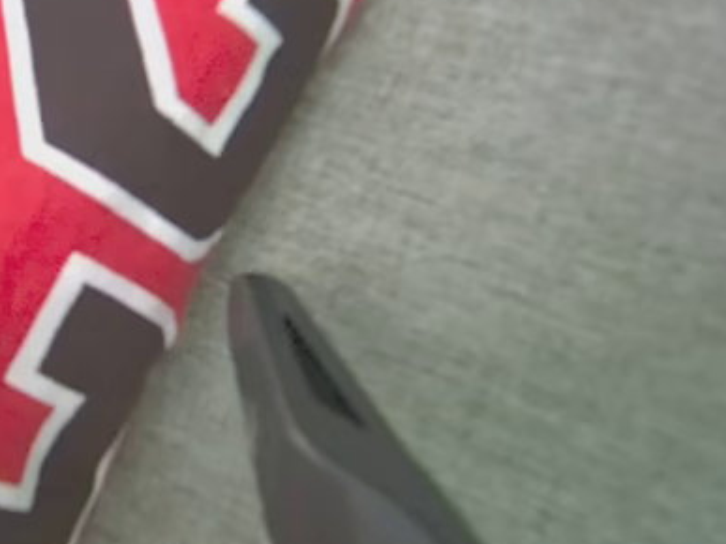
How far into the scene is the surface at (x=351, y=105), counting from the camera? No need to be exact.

13 cm

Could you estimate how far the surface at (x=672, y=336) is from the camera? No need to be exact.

12 cm

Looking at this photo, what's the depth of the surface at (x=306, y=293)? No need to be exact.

13 cm

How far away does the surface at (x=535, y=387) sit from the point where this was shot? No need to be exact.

13 cm

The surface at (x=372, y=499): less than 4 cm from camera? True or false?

false

